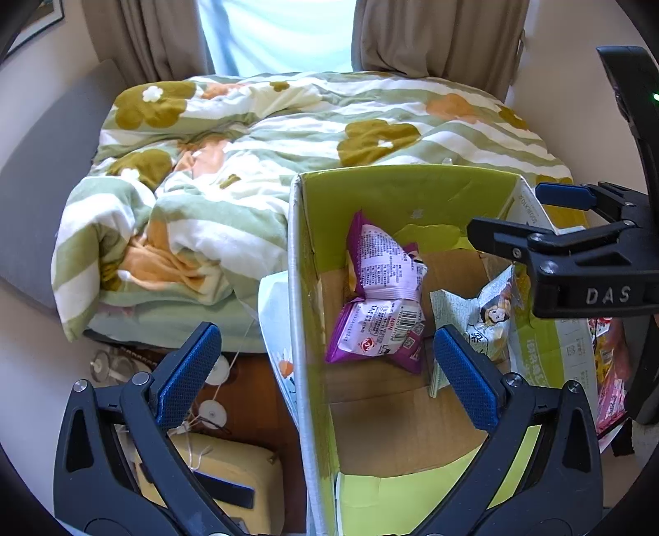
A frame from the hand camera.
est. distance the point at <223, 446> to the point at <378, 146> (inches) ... 40.0
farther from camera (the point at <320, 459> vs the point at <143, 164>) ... point at <143, 164>
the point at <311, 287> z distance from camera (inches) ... 8.4
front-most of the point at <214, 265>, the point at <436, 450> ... point at <436, 450>
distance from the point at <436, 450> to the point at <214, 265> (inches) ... 17.0
